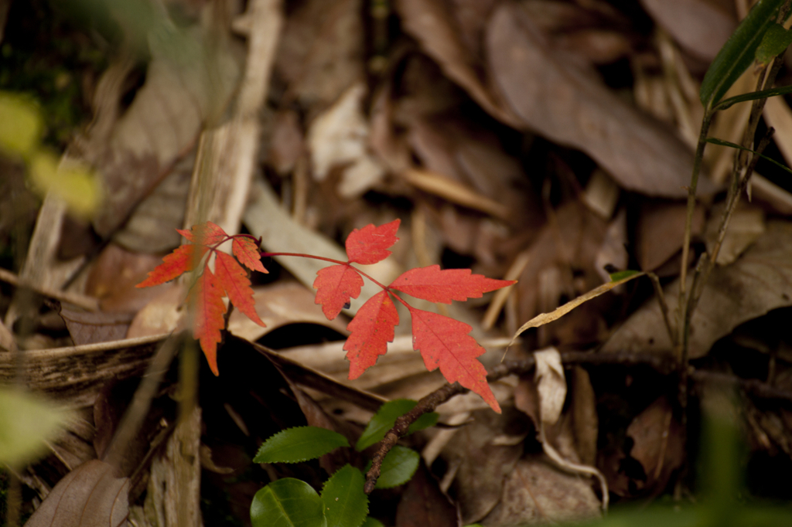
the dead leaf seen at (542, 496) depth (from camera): 0.186 m
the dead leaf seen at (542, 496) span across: 0.033 m
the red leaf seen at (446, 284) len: 0.035 m
